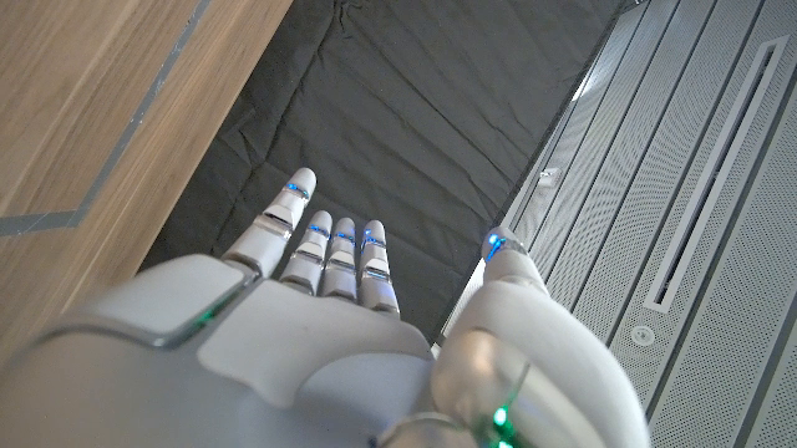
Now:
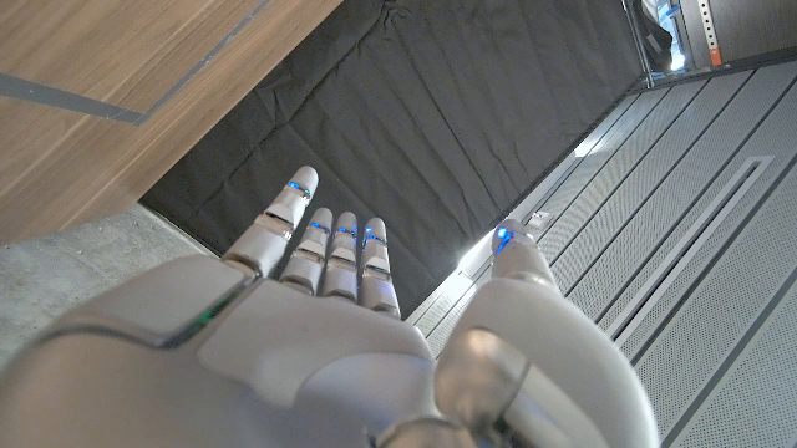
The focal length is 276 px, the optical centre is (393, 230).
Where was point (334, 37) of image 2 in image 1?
[290, 53]
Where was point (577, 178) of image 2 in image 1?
[576, 123]
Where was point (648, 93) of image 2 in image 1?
[627, 14]
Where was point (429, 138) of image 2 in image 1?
[419, 130]
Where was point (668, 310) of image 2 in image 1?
[719, 233]
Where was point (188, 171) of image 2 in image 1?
[171, 245]
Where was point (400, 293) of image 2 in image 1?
[429, 301]
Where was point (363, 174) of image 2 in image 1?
[359, 190]
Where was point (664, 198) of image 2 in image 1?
[676, 119]
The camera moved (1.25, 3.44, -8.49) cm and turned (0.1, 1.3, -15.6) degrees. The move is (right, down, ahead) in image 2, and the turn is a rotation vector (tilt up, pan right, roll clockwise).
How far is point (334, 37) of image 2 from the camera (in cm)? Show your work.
In image 1: (290, 53)
Lens distortion: small, but non-square pixels can throw off triangulation
Depth by eye ~ 72.4 cm
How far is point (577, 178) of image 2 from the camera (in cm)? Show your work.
In image 1: (576, 123)
Lens distortion: small, but non-square pixels can throw off triangulation
Depth by eye ~ 204.3 cm
